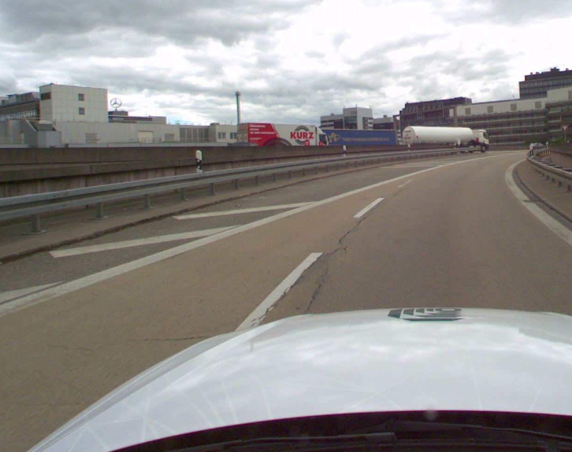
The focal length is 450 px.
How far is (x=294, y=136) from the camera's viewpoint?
46.9m

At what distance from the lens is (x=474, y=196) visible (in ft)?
37.6

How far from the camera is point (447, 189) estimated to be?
13437 mm

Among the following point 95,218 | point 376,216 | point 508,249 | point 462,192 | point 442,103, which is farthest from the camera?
point 442,103

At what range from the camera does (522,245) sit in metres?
6.07

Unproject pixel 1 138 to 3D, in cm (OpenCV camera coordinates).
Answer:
(-4402, -1505, 8810)

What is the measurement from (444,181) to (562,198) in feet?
21.8

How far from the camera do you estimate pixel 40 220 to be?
349 inches

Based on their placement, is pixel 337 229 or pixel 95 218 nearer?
pixel 337 229

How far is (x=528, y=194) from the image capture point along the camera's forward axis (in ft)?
36.9

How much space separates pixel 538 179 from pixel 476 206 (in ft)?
21.5

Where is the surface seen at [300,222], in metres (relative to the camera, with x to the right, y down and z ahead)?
(0.33, -0.07, 8.95)

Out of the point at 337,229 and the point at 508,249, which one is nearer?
the point at 508,249

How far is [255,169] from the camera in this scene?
1520cm

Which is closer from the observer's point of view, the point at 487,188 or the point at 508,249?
the point at 508,249

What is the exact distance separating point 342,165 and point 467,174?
8.40m

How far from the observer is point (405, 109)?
7483cm

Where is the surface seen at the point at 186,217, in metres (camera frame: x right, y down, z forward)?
(-1.85, -0.22, 10.13)

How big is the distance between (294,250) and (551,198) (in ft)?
22.9

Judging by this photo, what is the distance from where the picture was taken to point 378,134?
65.2 metres

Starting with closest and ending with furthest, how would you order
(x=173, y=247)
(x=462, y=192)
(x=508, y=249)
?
(x=508, y=249) < (x=173, y=247) < (x=462, y=192)

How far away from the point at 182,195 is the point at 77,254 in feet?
21.4

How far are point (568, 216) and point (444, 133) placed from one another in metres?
46.9
